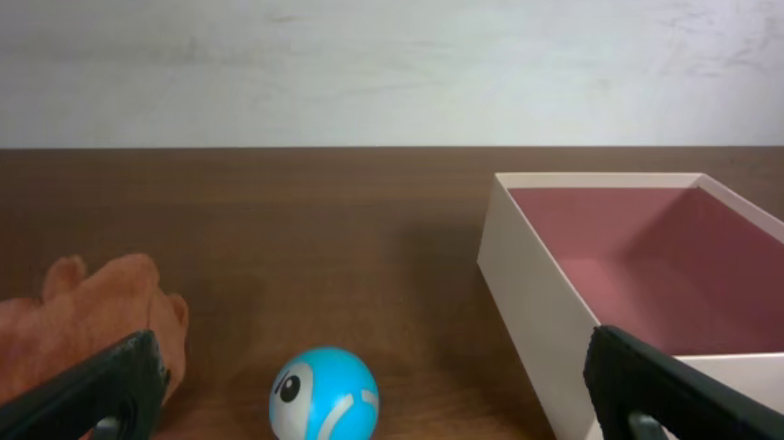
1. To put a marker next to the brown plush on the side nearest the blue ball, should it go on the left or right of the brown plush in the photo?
Right
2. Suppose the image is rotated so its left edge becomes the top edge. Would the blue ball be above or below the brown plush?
Below
